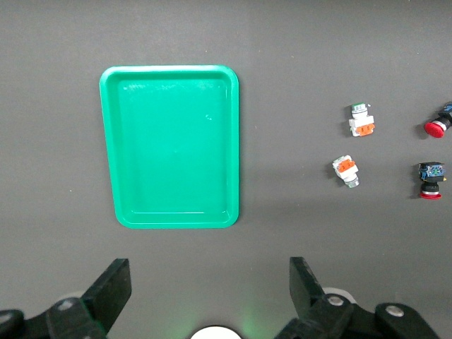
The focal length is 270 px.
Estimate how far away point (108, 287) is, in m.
0.123
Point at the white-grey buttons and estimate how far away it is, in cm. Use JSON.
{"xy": [347, 171], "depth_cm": 55.9}
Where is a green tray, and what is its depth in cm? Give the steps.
Pixel: (174, 147)
Opposite edges: (169, 65), (171, 228)
Size in the image = √((171 - 169)² + (228 - 65)²) = 163 px
Real size ≈ 33.0 cm
Distance from the camera = focal length · real size / size in the image = 270 · 33.0 / 163 = 54.7 cm
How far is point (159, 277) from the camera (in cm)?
65.7
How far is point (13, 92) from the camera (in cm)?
54.7
